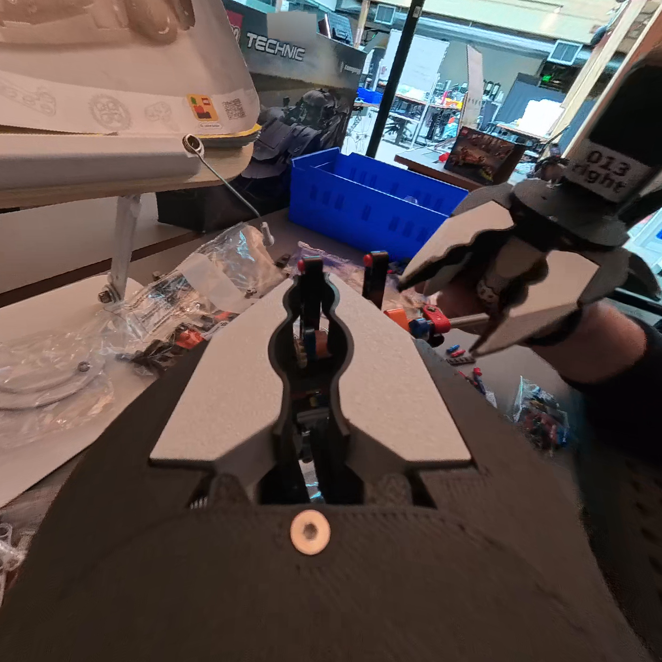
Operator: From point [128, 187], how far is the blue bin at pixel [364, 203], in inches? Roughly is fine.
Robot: 15
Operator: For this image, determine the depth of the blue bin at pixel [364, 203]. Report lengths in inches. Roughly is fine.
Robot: 19
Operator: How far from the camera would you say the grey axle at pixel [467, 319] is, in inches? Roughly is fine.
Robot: 6
